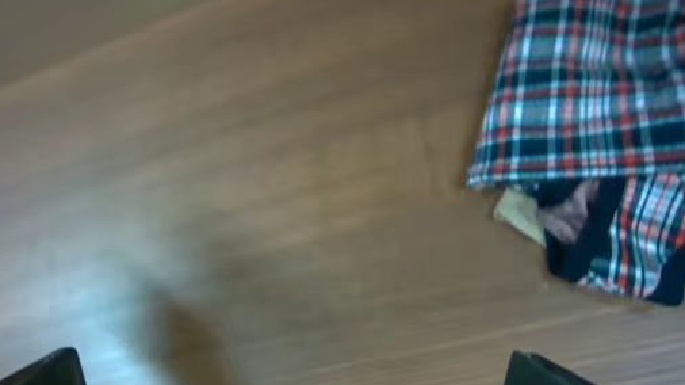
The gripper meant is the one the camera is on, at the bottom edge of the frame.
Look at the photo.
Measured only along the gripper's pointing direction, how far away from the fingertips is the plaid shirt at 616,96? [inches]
The plaid shirt at 616,96: 11.5 in.

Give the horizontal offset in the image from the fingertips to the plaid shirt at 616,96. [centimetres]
Should be 25.4 cm right.

